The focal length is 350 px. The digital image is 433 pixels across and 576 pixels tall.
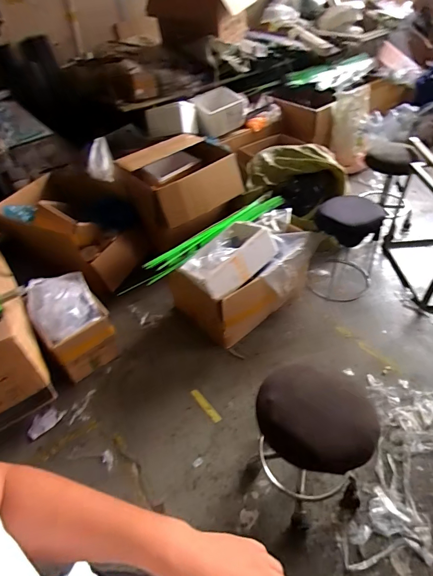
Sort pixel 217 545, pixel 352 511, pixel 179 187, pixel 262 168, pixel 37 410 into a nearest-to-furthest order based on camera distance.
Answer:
pixel 217 545, pixel 352 511, pixel 37 410, pixel 179 187, pixel 262 168

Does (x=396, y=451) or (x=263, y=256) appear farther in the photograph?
(x=263, y=256)

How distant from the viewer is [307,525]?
1121 mm

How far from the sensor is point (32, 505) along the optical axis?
1.161ft

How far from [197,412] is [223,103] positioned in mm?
1927

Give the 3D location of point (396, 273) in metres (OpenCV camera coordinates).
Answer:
(0.983, -0.081, 1.923)

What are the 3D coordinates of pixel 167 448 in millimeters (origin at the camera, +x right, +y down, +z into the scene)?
(-190, 620, 1358)

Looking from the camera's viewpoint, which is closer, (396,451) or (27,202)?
(396,451)

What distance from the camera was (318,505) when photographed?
1.155m

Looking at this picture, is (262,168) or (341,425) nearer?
(341,425)

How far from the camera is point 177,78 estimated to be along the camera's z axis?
7.390ft

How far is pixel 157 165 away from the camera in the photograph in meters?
2.006

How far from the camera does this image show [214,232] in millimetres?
1721

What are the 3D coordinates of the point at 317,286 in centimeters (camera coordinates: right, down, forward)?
(53.5, -0.7, 185.9)

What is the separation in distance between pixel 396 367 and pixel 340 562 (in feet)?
2.518

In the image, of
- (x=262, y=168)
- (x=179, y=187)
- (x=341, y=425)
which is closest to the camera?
(x=341, y=425)

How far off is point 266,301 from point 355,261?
73.8 centimetres

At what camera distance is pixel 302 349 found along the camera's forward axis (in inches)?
62.09

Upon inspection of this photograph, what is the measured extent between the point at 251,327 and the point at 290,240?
1.483 ft

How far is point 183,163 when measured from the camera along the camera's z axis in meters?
2.041

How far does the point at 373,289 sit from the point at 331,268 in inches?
9.54

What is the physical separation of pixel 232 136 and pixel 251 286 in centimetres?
139.0

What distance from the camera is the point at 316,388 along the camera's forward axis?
37.43 inches
